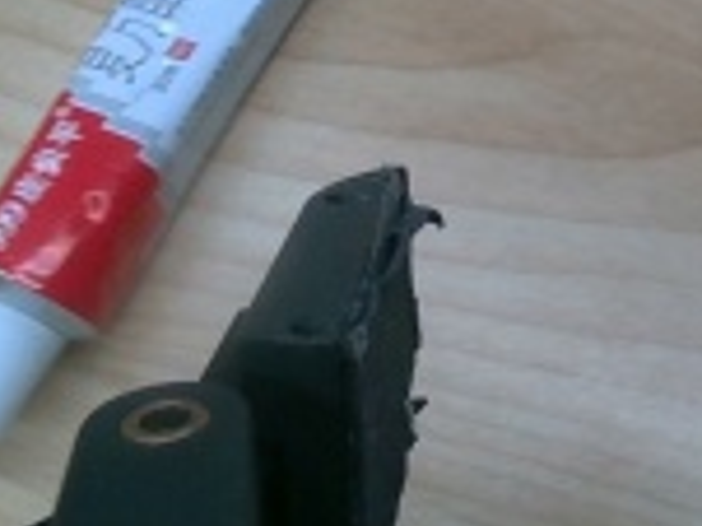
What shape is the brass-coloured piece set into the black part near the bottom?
It is a round ring with a hole in the middle.
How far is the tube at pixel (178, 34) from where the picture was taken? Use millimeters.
157 millimetres.
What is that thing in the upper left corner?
It looks like a tube or a similar slim package with printing on it.
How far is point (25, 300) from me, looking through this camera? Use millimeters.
145 millimetres.
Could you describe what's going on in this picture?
A dark gripper finger with a ragged edge reaches up from the bottom of the view over a pale wood-grain surface. A white, red and grey packaged item with printed lettering lies at the upper left. The picture is rather blurry, so the lettering is hard to read.
